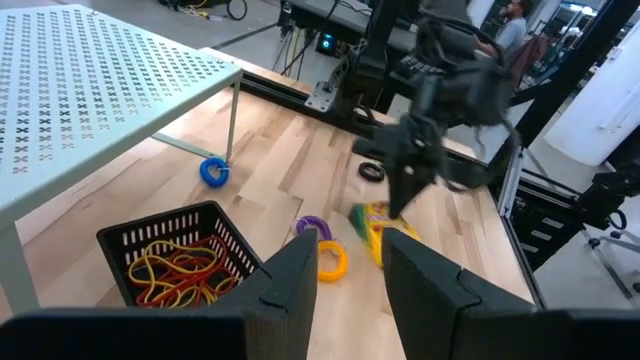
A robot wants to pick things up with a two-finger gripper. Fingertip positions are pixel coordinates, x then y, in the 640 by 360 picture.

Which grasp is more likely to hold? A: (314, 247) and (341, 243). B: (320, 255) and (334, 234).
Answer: A

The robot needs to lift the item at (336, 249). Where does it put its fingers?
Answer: [[309, 250], [344, 240]]

